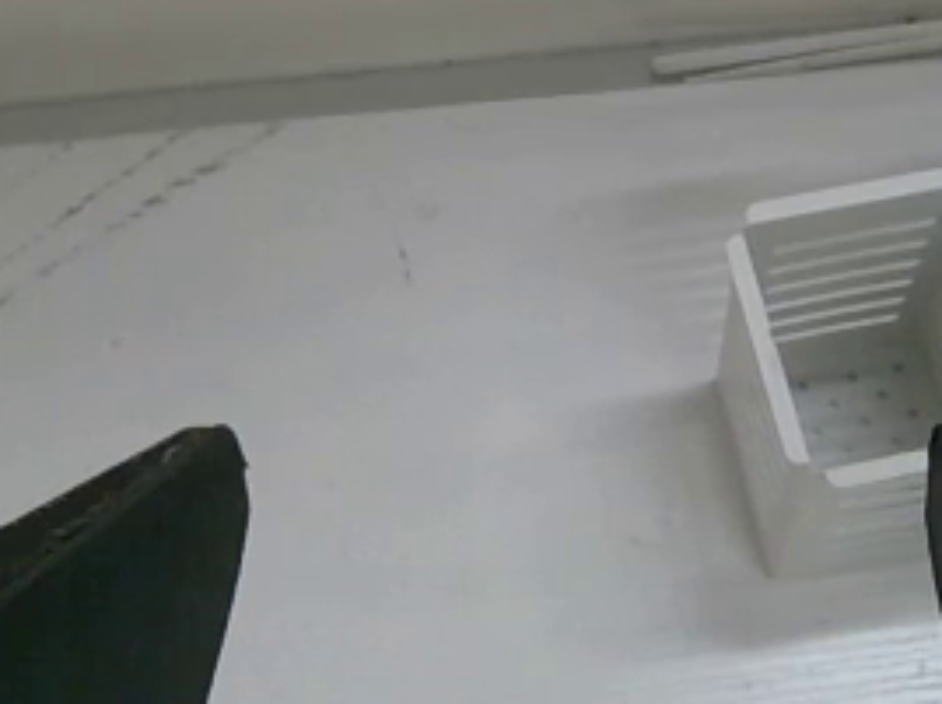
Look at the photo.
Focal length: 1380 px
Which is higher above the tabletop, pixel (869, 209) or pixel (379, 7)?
Pixel (869, 209) is higher.
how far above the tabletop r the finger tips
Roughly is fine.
The tips are 30 cm up.
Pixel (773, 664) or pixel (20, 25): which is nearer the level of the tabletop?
Pixel (773, 664) is lower.
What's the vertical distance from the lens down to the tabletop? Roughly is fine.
It's 44 cm up.
